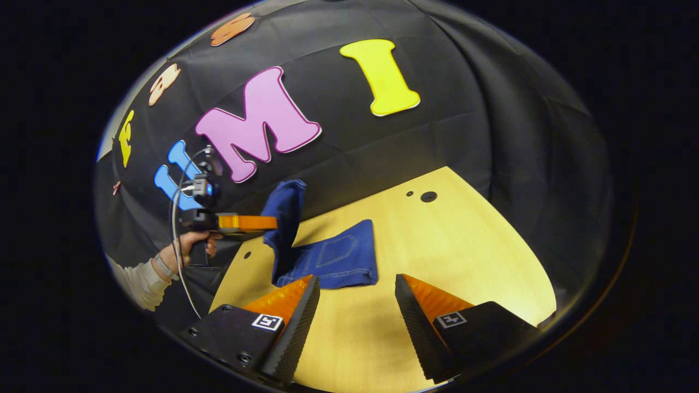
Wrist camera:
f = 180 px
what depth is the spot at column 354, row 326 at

26.6 cm

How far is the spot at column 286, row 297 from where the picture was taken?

10.0 cm

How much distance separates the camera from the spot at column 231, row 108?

37.2 cm

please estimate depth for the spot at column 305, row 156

51.3 cm

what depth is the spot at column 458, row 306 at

7.5 cm

